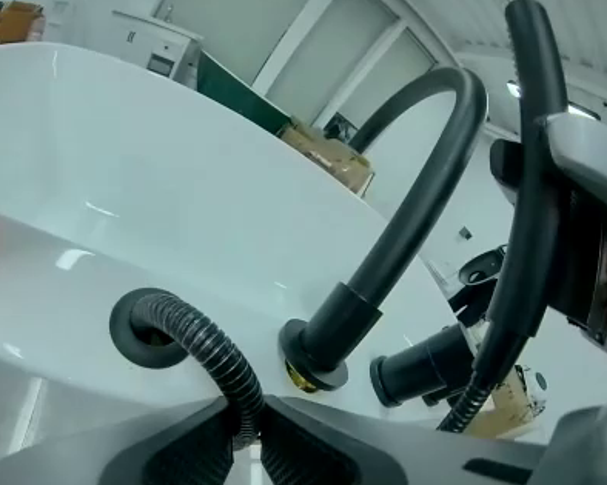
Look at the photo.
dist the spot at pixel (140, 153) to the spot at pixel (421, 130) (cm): 394.0
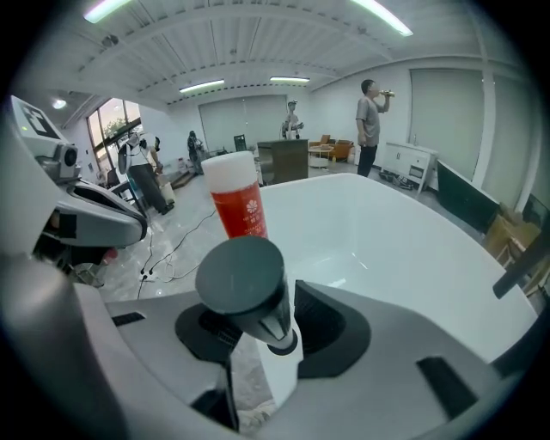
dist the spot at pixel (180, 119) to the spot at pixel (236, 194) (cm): 590.1
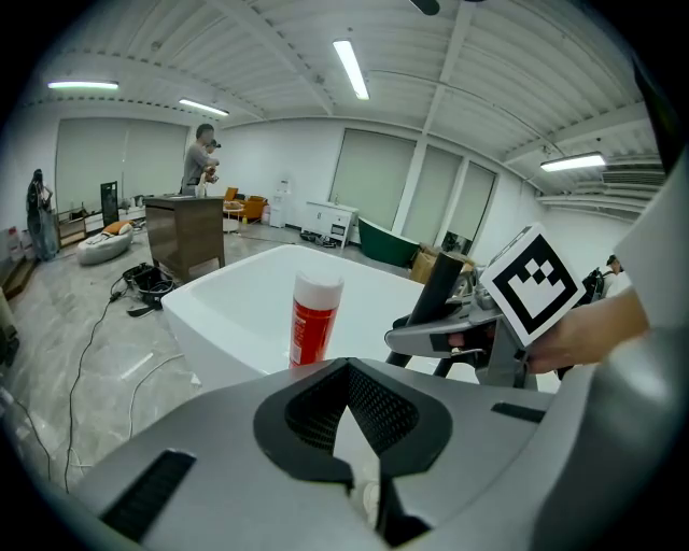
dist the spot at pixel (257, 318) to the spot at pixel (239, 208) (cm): 293.5
